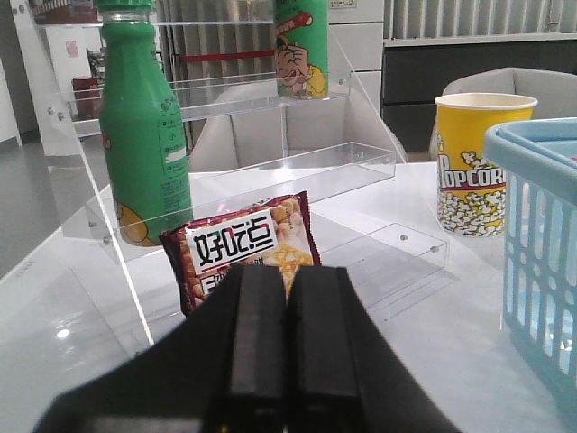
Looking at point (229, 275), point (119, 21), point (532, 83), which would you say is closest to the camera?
point (229, 275)

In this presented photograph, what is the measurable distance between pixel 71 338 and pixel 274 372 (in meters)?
0.421

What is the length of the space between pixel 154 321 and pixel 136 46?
264 millimetres

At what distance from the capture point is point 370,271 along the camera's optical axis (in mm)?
519

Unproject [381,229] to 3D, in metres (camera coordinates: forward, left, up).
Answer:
(0.626, -0.131, -0.047)

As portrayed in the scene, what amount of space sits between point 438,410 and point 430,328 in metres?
0.378

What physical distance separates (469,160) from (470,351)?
0.256 meters

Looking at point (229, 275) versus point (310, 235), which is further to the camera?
point (310, 235)

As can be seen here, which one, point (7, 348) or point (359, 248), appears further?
point (359, 248)

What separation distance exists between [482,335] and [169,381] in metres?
0.403

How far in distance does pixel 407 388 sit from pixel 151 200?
1.059ft

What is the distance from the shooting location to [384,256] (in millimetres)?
553

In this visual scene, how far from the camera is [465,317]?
431 mm

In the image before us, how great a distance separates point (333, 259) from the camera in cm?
55.2

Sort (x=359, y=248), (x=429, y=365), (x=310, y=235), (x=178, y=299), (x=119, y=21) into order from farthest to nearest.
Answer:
(x=359, y=248) → (x=178, y=299) → (x=310, y=235) → (x=429, y=365) → (x=119, y=21)

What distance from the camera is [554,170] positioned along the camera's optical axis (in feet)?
0.884

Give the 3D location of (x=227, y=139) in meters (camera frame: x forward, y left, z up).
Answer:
(1.043, 0.146, 0.135)

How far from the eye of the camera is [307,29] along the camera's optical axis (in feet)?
1.675

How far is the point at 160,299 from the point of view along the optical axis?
48.6 centimetres

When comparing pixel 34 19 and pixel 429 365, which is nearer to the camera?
pixel 429 365

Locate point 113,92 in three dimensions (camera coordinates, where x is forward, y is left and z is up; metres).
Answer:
(0.346, 0.137, 0.081)

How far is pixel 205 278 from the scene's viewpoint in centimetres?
34.9

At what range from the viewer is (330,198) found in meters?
0.754
